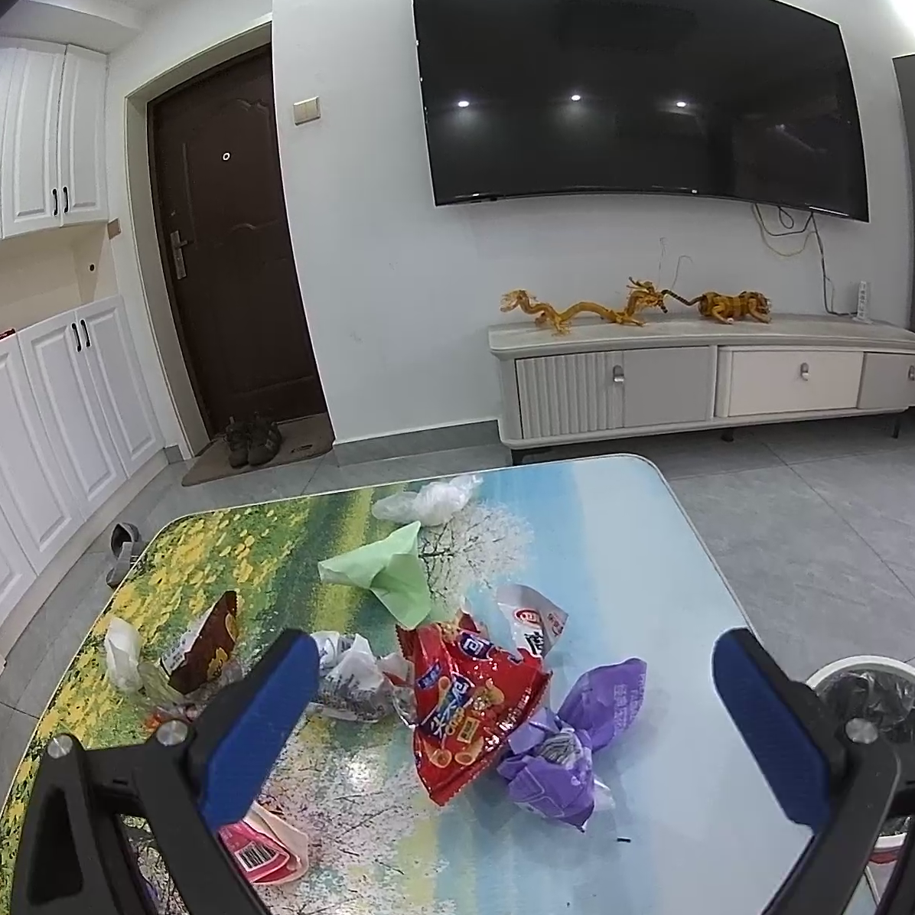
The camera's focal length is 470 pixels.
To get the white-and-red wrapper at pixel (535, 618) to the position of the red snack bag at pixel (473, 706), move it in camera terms 32 mm to the left, 28 mm down and 65 mm back.
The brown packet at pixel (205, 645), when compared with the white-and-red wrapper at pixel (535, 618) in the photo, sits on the left.
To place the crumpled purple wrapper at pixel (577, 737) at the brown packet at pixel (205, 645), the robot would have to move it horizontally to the left in the image.
